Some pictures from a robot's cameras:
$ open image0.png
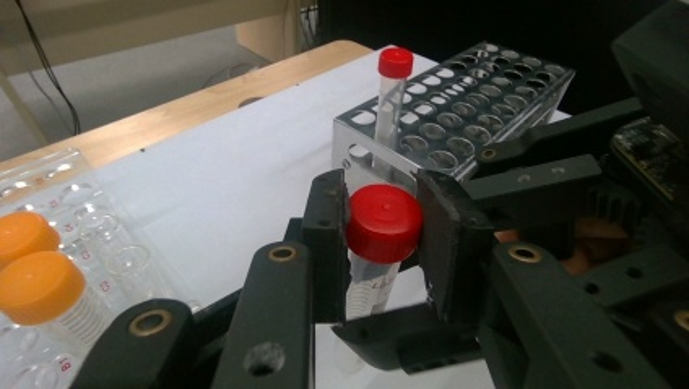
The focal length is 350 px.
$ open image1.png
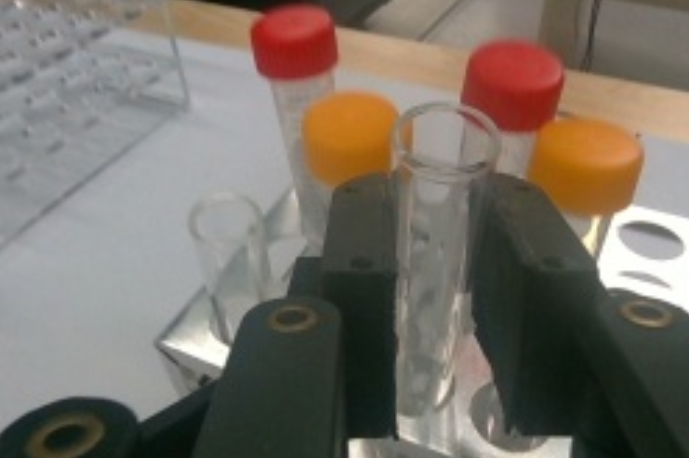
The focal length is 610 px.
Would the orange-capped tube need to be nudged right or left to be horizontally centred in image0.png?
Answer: Right.
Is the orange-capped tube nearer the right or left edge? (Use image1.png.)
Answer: Right.
